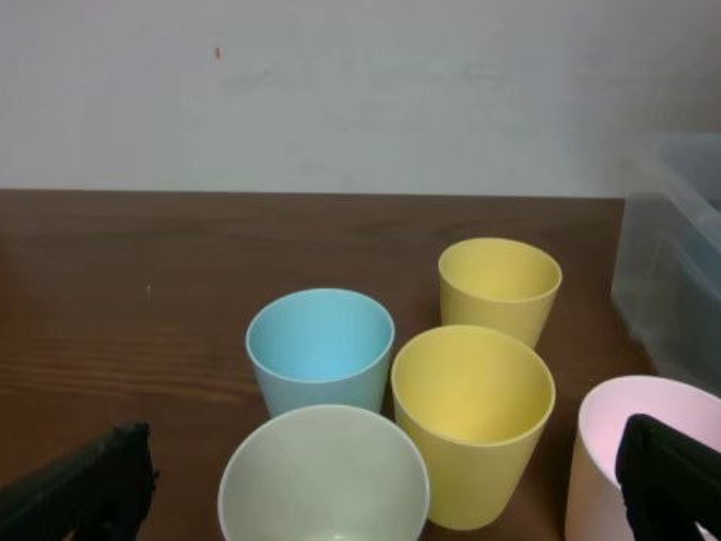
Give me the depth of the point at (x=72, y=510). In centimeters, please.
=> roughly 7.2 cm
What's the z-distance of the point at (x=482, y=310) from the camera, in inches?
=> roughly 11.1 in
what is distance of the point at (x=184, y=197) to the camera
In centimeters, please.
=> roughly 60.5 cm
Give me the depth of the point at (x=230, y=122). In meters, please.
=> roughly 0.571 m
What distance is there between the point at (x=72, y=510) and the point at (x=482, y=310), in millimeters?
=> roughly 240 mm
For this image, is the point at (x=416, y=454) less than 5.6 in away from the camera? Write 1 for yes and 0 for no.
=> 0
